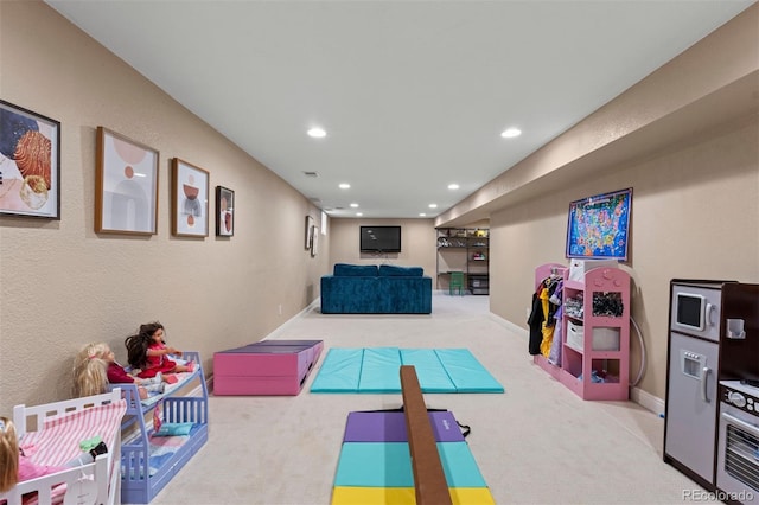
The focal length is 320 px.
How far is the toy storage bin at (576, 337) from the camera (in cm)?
303.8
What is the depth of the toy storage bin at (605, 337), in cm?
288.3
